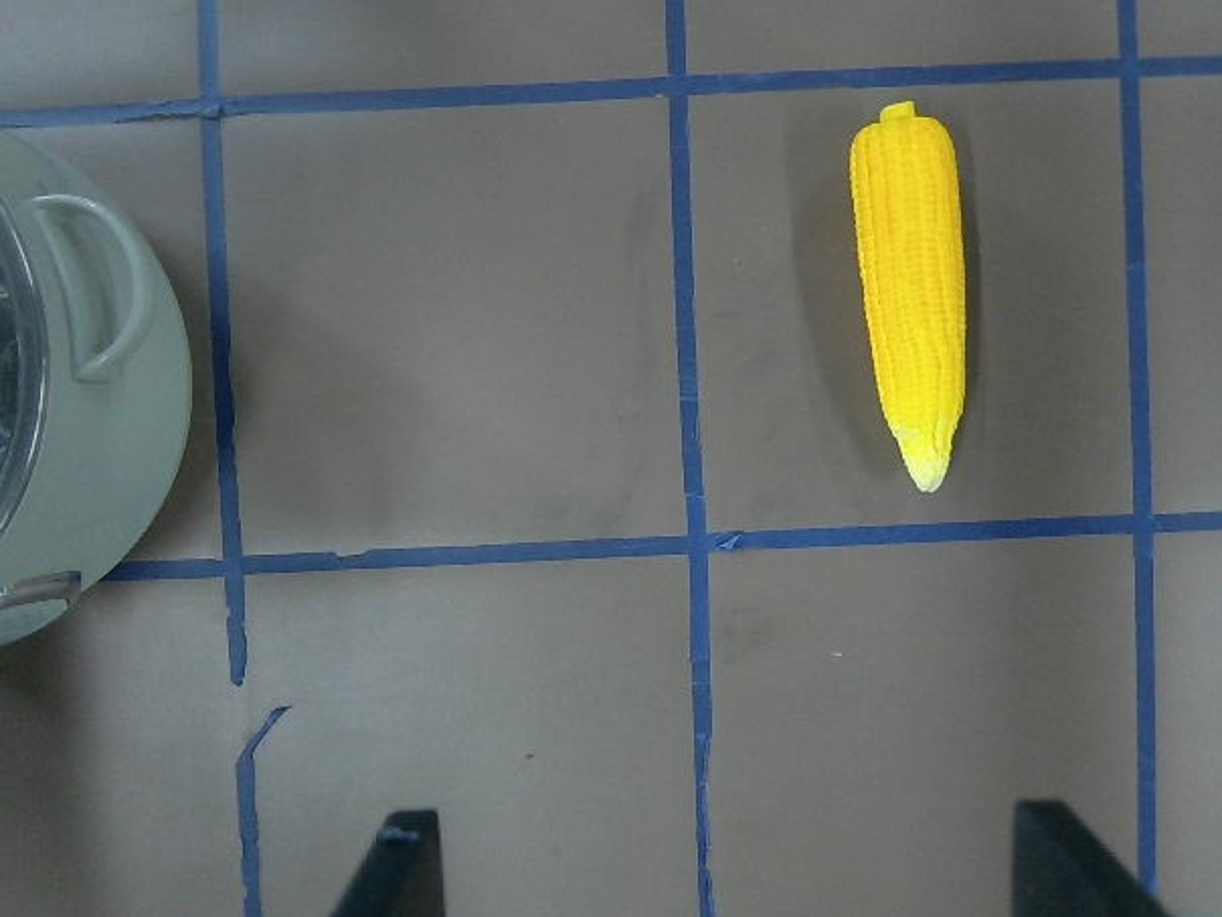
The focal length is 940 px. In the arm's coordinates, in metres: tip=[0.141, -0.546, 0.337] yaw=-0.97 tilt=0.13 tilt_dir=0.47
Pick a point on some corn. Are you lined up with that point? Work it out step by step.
Corn: pixel (913, 304)
Where the gripper would land: (670, 613)
Error right in the picture ~ 0.117 m
Error up in the picture ~ 0.149 m
Picture right, in the arm's axes = (cos(yaw), sin(yaw)) = (cos(-0.97), sin(-0.97)) = (0.565, -0.825)
Picture up, in the arm's axes = (-sin(yaw), cos(yaw)) = (0.825, 0.565)
Move = error right * picture right + error up * picture up = 0.117 * (0.565, -0.825) + 0.149 * (0.825, 0.565) = (0.189, -0.012) m
Goal = tip + move = (0.141, -0.546) + (0.189, -0.012) = (0.330, -0.558) m
Length of the move = sqrt(0.189**2 + (-0.012)**2) = 0.189 m
Lined up (within 0.02 m)? 0.189 >= 0.02, so no
